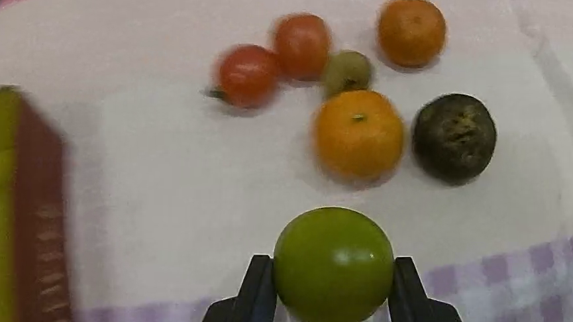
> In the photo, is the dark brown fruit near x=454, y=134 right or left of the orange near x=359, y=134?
Right.
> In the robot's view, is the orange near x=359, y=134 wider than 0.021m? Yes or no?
Yes.
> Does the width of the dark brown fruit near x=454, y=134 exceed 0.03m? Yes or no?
Yes.
